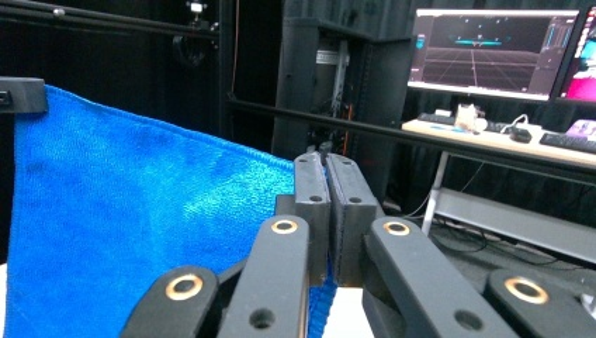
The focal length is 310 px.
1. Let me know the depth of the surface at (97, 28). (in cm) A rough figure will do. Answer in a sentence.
From the viewpoint of this photo, the surface at (97, 28) is 108 cm away.
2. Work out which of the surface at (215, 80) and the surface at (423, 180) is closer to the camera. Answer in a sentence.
Measured from the camera, the closer of the surface at (215, 80) and the surface at (423, 180) is the surface at (215, 80).
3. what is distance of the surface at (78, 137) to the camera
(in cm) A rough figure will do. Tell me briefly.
The depth of the surface at (78, 137) is 22 cm.
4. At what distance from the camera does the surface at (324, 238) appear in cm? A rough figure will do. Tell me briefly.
The surface at (324, 238) sits 8 cm from the camera.
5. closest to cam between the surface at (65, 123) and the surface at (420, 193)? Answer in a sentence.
Weighing the surface at (65, 123) against the surface at (420, 193) for camera distance, the nearer is the surface at (65, 123).
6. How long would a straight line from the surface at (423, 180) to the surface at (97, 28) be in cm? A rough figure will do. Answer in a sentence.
The surface at (97, 28) lies at a distance from the surface at (423, 180) of about 187 cm.
